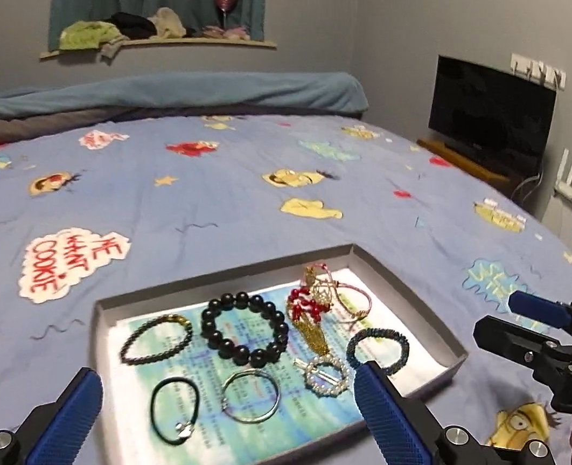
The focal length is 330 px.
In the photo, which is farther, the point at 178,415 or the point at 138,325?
the point at 138,325

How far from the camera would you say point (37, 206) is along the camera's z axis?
1.502 feet

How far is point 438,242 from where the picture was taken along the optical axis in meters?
0.49

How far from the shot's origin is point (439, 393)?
245mm

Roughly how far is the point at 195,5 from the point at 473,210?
2684 mm

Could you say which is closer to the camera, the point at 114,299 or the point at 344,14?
the point at 114,299

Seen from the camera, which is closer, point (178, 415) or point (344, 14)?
point (178, 415)

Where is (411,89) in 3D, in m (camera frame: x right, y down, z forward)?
(0.843, -0.939, 1.921)

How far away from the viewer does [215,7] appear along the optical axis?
2.31 m

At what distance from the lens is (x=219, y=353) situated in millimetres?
267

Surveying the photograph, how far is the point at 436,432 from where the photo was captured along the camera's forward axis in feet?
0.23

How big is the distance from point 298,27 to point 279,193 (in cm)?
217.3

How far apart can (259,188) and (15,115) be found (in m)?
0.92

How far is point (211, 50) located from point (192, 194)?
192.9cm

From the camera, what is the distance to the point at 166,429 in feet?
0.65

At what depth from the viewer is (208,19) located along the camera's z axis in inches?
92.40

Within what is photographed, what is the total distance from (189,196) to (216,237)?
139 millimetres

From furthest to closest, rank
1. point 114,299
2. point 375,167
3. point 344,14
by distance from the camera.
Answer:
point 344,14, point 375,167, point 114,299

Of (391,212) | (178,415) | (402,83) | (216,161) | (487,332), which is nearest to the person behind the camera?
(487,332)

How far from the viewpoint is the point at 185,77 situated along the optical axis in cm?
108.7

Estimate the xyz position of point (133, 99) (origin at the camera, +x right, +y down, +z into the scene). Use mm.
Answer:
(-493, -471, 984)

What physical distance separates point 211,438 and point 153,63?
89.45 inches

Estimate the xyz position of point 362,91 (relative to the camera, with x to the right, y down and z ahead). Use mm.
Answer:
(336, -594, 1291)
